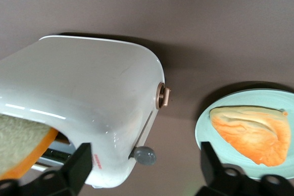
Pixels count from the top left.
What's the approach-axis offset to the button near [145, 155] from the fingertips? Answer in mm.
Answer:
36mm forward.
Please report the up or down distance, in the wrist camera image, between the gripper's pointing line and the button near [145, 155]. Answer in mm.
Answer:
That's 33mm down, gripper frame.
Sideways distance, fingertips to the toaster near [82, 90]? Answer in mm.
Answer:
Best guess: 67mm to the left.
